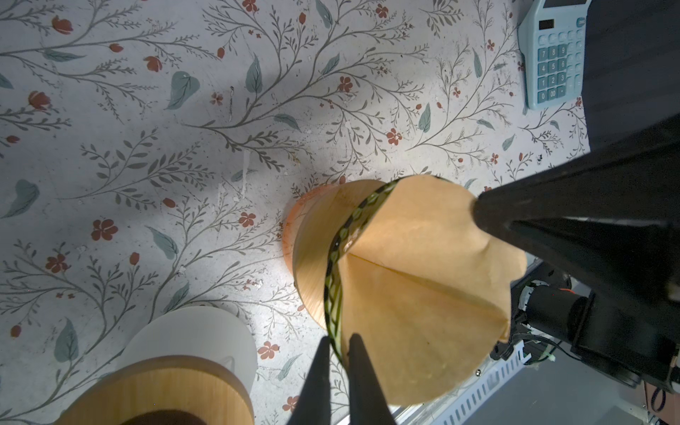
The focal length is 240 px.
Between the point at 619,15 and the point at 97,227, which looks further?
the point at 619,15

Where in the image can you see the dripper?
(332, 258)

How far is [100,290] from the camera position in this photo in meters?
0.188

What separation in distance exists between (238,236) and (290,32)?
0.619ft

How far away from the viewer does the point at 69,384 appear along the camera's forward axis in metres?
0.185

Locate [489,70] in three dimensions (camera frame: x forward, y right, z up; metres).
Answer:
(0.322, 0.202, 0.180)

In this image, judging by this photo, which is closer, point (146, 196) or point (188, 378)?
point (188, 378)

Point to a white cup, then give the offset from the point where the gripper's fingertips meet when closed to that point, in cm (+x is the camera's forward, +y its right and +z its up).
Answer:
(194, 331), offset (7.0, -9.9, -2.5)

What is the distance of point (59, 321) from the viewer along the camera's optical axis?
0.180 meters

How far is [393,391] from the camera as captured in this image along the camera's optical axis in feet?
0.351

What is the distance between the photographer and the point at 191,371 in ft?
0.417

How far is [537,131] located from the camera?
36.3cm

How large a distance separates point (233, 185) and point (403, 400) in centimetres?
19.7

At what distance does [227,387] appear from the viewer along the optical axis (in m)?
0.134

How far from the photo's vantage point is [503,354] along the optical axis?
13.52 inches

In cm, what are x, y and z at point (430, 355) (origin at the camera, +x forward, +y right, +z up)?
(12.1, 4.6, -6.7)

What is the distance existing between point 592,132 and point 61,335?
0.792 metres

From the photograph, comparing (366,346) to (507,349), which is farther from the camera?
(507,349)

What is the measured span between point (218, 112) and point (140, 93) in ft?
0.184
